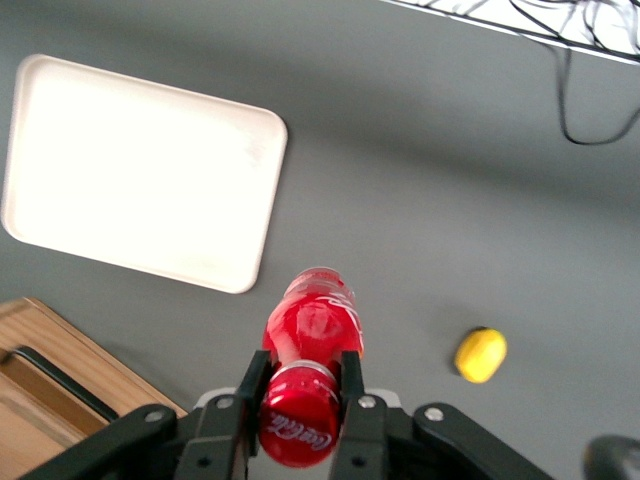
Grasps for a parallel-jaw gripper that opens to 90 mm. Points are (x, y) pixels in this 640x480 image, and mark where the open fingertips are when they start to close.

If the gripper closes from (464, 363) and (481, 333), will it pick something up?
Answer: No

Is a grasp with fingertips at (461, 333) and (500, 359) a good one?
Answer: Yes

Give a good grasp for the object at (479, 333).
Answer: [[458, 373], [497, 327]]

